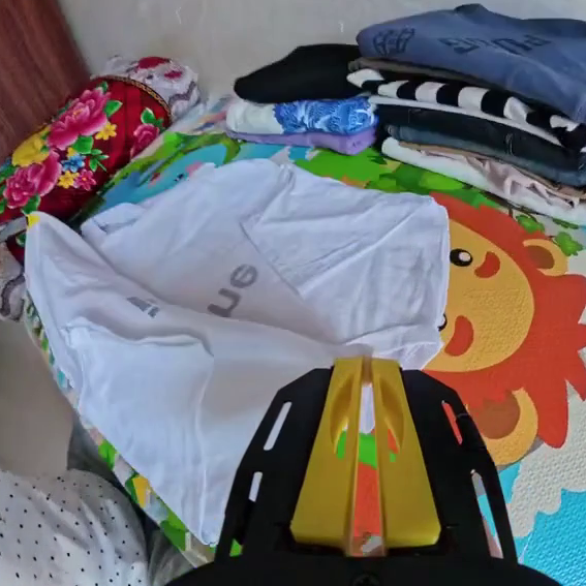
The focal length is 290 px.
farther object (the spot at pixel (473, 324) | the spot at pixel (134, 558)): spot at pixel (134, 558)
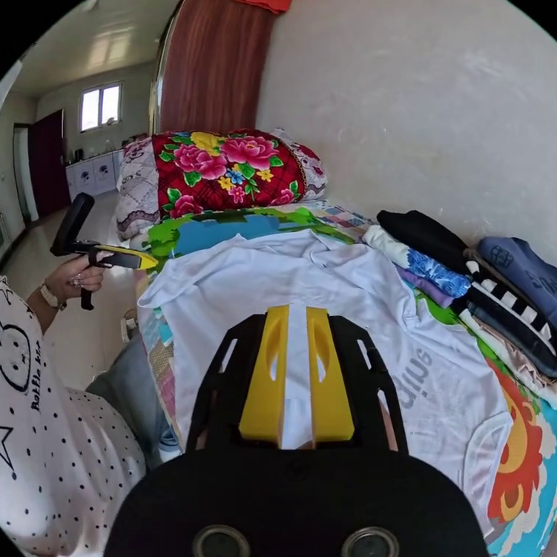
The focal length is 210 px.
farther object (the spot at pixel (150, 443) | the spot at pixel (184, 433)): spot at pixel (150, 443)
